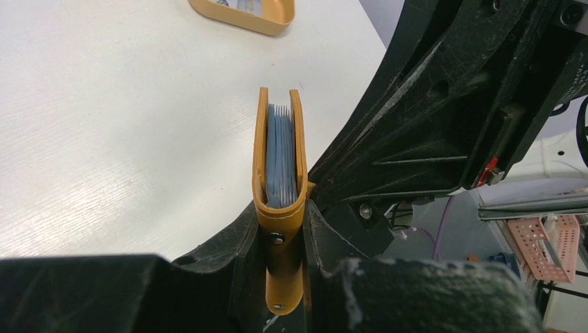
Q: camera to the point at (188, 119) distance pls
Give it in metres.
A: It's about 0.459 m away.
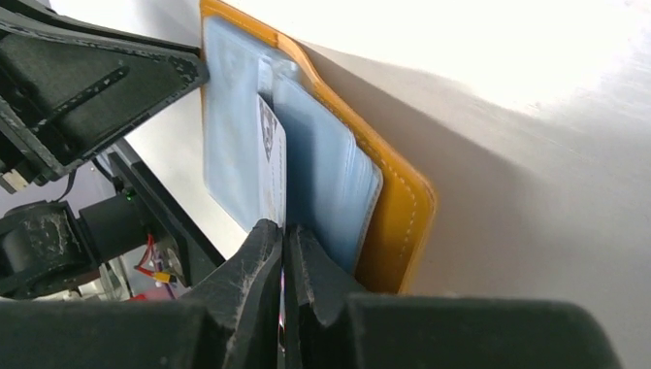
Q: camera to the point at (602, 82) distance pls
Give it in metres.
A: It's about 0.090 m away.
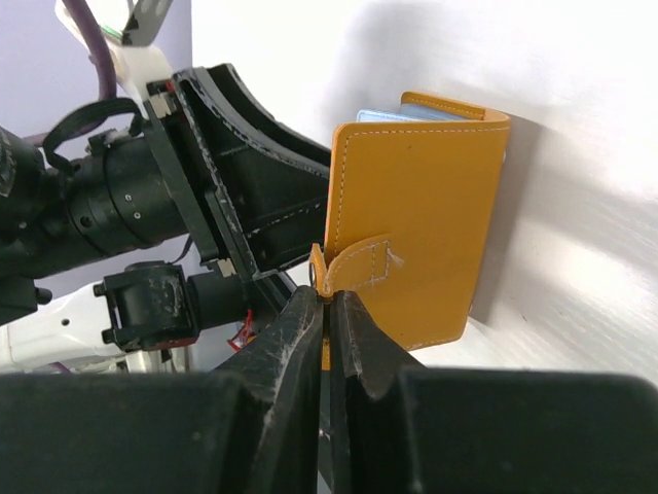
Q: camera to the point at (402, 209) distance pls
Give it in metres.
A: It's about 0.163 m away.
